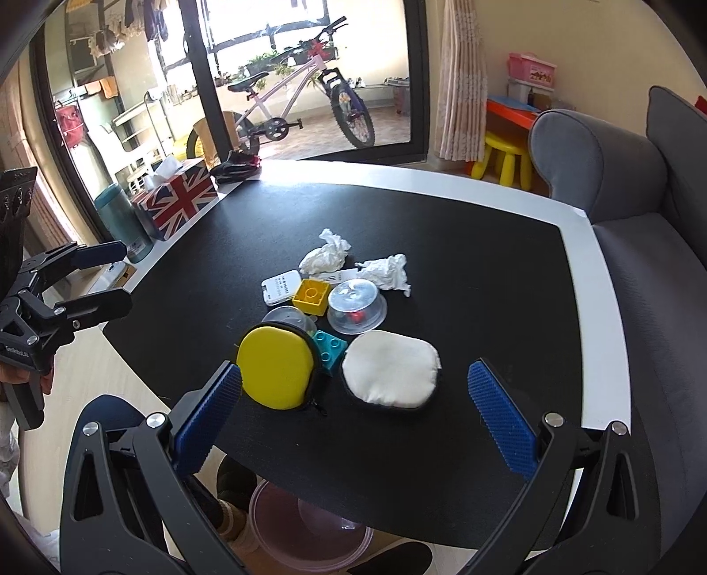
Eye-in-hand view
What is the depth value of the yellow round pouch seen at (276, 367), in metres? ~0.207 metres.
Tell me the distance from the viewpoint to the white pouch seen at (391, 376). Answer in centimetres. ~21.4 centimetres.
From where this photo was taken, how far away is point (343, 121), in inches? ~53.8 inches.
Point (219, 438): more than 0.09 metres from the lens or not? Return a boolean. True
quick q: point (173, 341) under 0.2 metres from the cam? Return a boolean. False
